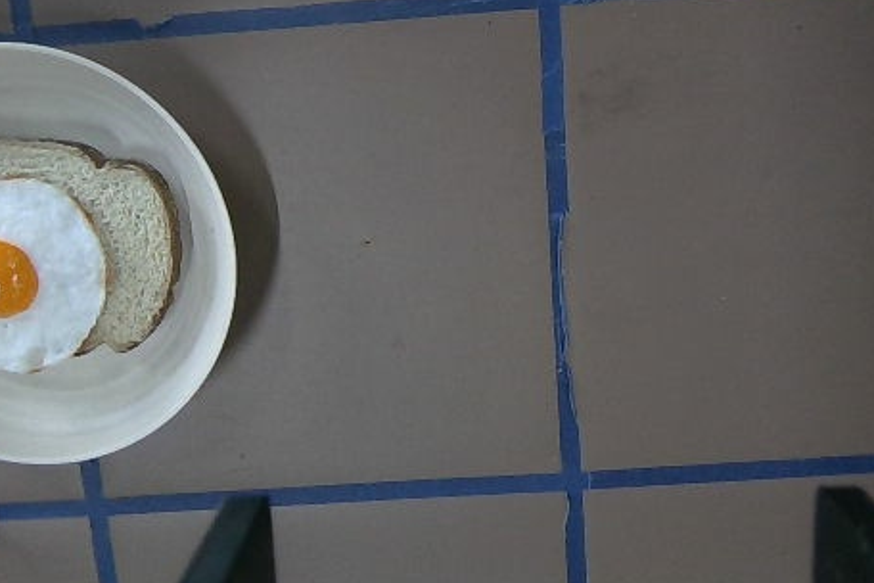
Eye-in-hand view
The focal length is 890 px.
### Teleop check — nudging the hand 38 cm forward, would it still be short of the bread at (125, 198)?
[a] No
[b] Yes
a

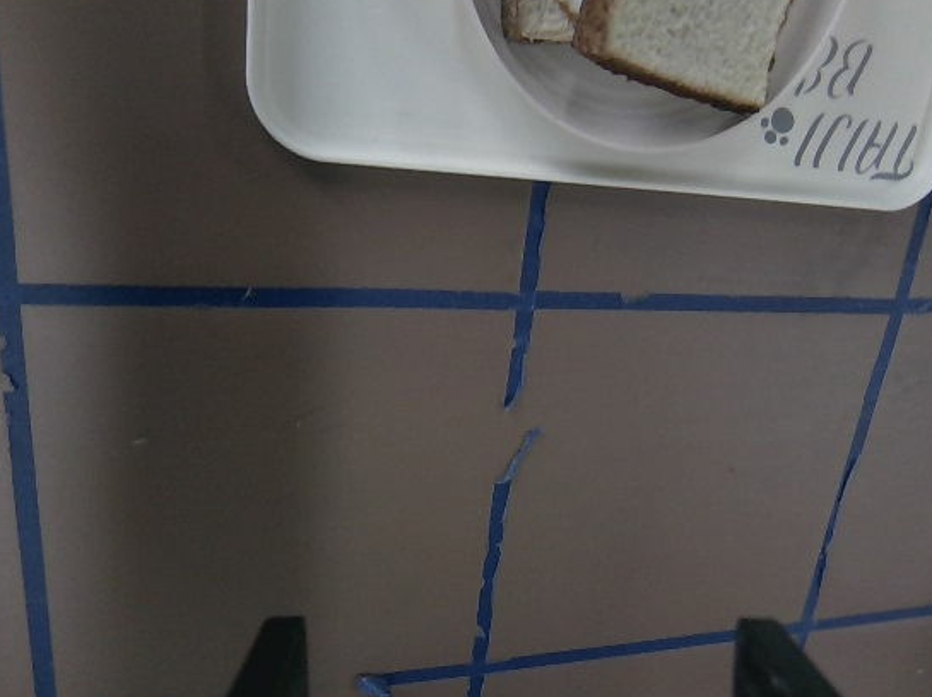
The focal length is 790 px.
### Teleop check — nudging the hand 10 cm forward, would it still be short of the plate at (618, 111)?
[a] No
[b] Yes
b

